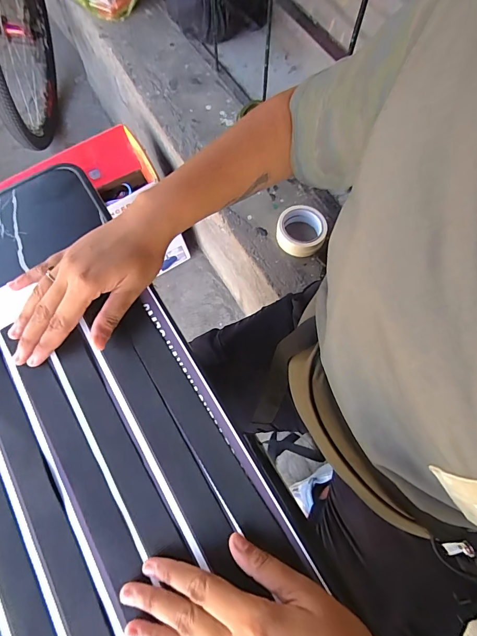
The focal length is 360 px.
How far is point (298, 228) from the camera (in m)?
0.718
